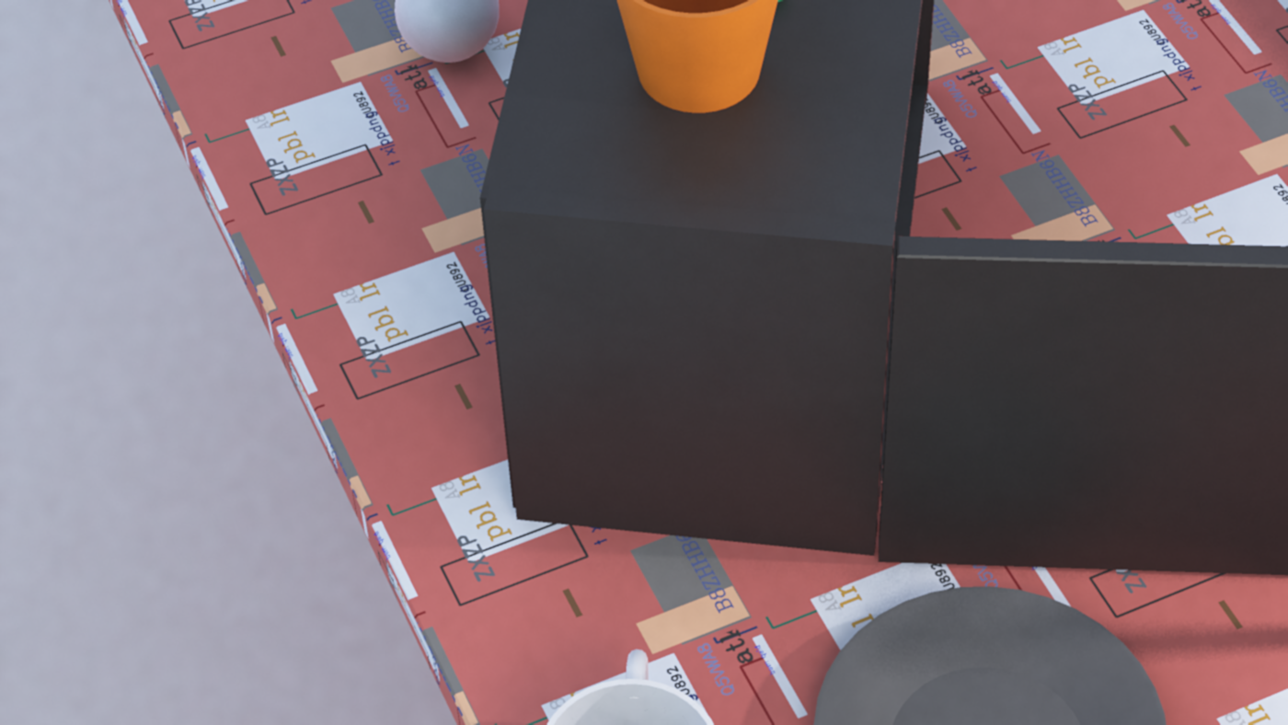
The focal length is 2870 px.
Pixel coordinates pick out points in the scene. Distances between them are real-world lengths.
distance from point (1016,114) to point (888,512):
0.36 meters.
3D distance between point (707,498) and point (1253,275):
0.34 meters.
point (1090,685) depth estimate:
1.53 meters.
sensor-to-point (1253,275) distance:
1.39 meters.
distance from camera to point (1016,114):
1.81 meters.
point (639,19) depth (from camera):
1.41 meters.
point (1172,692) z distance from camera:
1.54 meters.
